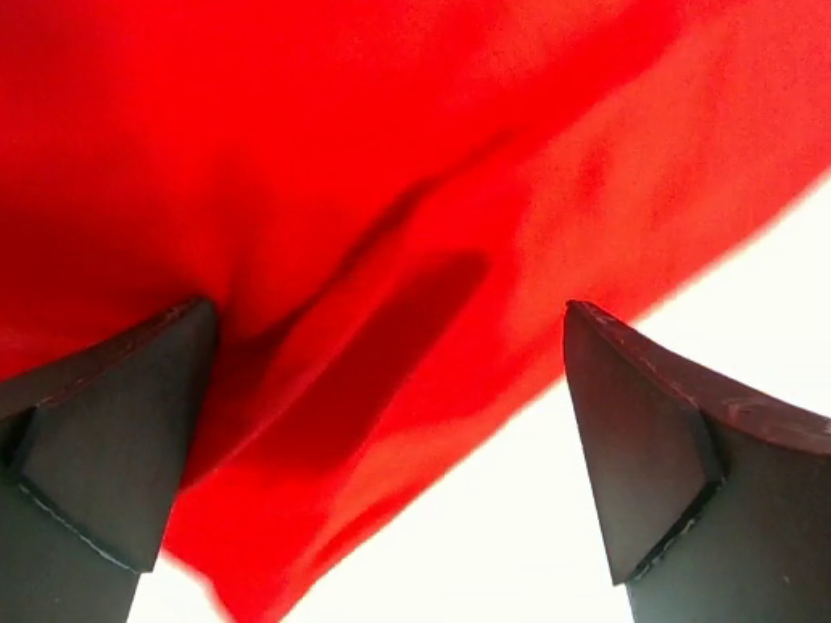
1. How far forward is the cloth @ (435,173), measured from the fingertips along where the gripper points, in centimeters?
2.6 cm
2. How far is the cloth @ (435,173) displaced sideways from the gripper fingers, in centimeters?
right by 1.2 cm
